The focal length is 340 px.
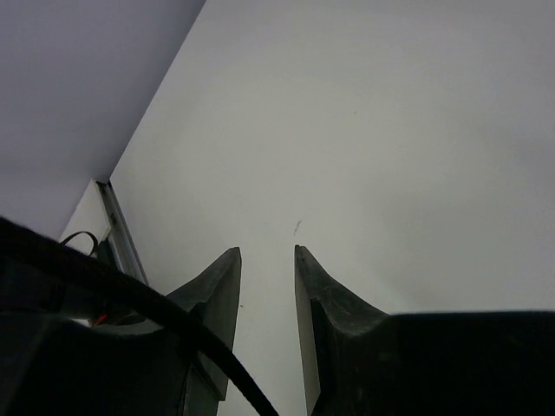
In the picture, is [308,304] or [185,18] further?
[185,18]

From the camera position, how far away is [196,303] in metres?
0.086

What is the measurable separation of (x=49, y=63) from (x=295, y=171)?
1.633 ft

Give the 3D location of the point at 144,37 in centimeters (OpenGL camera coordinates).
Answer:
(-23.4, 30.0, -58.9)

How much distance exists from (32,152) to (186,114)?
33.7 centimetres

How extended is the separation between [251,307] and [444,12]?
10.68 inches

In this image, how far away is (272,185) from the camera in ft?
1.037

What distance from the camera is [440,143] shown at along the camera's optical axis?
22.0 cm

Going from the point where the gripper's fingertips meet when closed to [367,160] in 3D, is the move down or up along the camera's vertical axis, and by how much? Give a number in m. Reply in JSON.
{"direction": "up", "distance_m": 0.056}

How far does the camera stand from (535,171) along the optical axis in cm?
18.0

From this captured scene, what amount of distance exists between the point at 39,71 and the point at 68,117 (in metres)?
0.082

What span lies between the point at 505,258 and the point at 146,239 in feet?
1.316

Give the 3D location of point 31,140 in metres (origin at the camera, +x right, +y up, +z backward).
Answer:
(-0.432, 0.122, -0.591)

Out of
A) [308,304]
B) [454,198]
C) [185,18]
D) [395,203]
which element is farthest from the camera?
[185,18]

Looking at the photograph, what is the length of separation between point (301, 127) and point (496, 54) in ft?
0.508

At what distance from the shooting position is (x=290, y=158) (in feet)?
1.020

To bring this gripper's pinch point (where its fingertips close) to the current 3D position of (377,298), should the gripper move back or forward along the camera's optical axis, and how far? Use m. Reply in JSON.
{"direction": "forward", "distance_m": 0.070}

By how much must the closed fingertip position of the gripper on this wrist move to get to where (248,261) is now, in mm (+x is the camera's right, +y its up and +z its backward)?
(-23, -27, -160)

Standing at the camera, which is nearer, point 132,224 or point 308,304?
point 308,304

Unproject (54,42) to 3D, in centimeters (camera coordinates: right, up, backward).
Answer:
(-35.5, 26.6, -53.4)

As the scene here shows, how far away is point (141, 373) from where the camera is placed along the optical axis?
0.052 metres

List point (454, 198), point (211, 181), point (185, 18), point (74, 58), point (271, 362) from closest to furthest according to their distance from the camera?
point (454, 198) < point (271, 362) < point (211, 181) < point (74, 58) < point (185, 18)

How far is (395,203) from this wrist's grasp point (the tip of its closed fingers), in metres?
0.118

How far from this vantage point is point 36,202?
0.651m

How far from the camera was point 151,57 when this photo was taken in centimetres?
61.1

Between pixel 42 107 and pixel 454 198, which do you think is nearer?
pixel 454 198

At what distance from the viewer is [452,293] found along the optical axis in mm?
191
